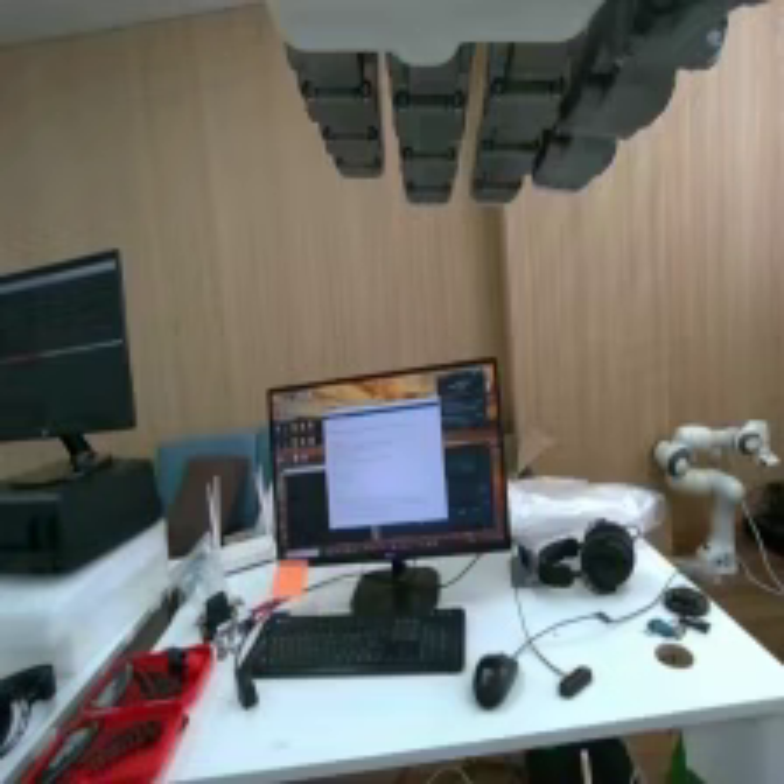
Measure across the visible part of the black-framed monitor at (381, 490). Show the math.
True span ≈ 51.3 cm
Endpoints: (278, 499), (505, 481)
Apparent span = sqrt((505 - 278)^2 + (499 - 481)^2) = 228 px
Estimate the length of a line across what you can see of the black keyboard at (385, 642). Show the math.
True span ≈ 41.4 cm
Endpoints: (256, 646), (463, 641)
Apparent span = sqrt((463 - 256)^2 + (646 - 641)^2) = 207 px
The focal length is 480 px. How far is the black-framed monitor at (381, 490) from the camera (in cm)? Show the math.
Distance = focal length * true span / apparent span = 480 * 51.3 / 228 = 108.0 cm
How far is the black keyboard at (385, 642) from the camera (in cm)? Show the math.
Distance = focal length * true span / apparent span = 480 * 41.4 / 207 = 96.0 cm
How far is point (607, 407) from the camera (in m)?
2.500
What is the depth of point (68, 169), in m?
2.624
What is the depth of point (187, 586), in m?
1.088
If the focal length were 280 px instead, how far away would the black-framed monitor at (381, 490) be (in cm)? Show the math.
Distance = focal length * true span / apparent span = 280 * 51.3 / 228 = 63.0 cm
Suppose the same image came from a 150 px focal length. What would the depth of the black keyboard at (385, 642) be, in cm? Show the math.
Distance = focal length * true span / apparent span = 150 * 41.4 / 207 = 30.0 cm
